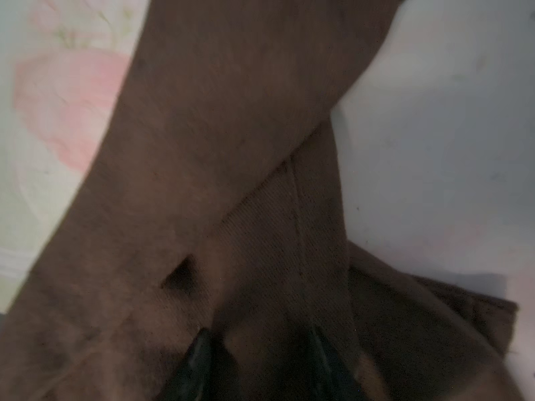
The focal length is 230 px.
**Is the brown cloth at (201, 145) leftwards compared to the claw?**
Yes.

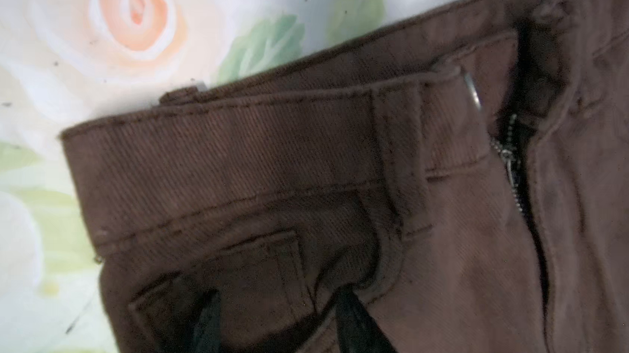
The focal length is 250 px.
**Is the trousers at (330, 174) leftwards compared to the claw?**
No.

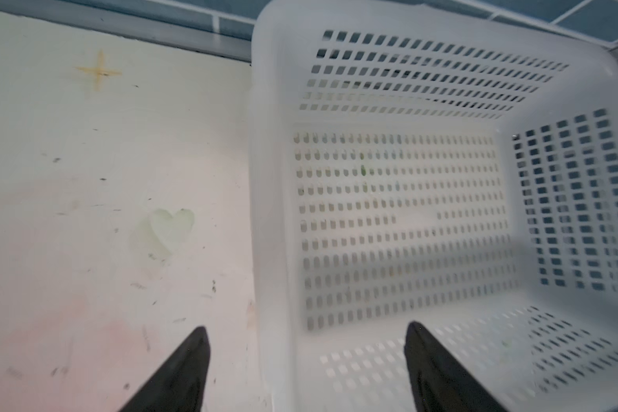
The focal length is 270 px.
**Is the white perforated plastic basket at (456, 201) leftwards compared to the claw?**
No.

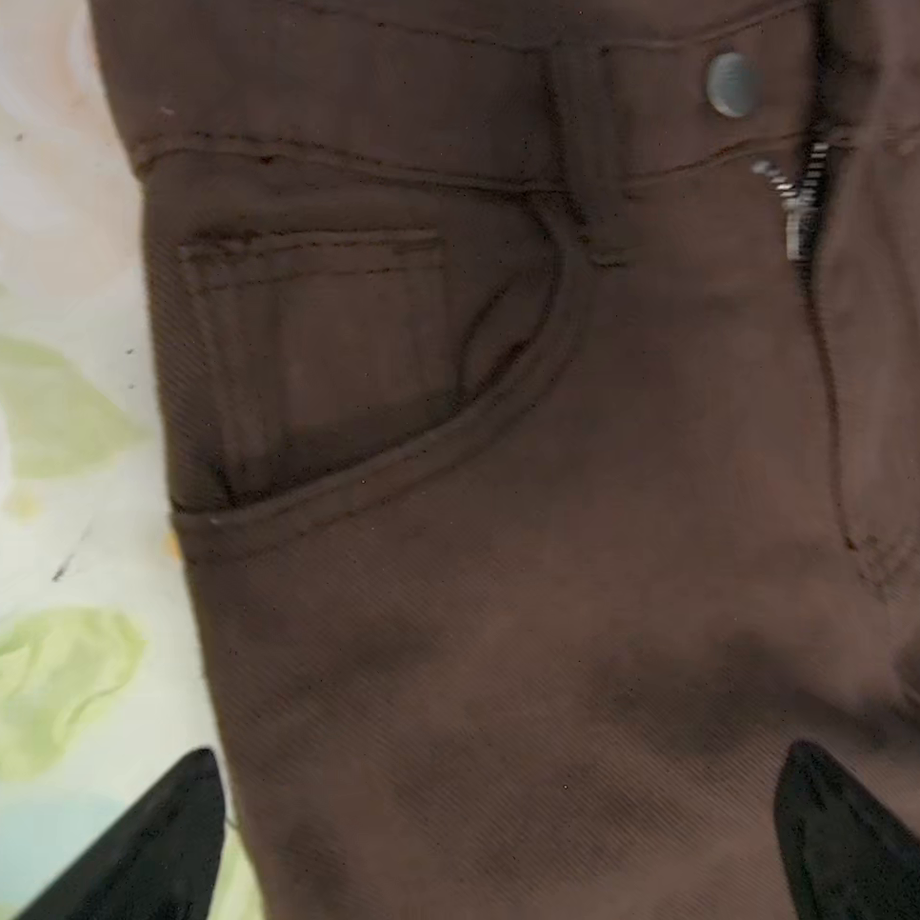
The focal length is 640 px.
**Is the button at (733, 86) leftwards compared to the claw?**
No.

